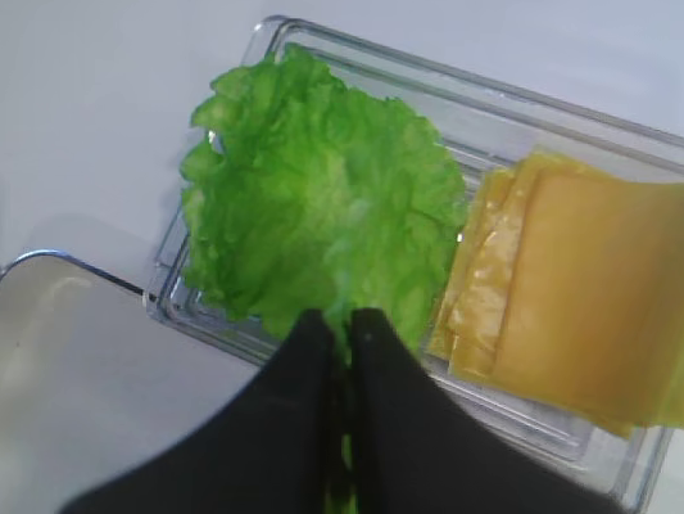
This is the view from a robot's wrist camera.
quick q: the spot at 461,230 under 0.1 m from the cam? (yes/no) no
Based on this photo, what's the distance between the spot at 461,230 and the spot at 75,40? approximately 0.245 m
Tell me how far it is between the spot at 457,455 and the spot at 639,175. approximately 0.261 m
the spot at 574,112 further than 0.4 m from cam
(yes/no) no
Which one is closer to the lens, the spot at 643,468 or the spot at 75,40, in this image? the spot at 643,468
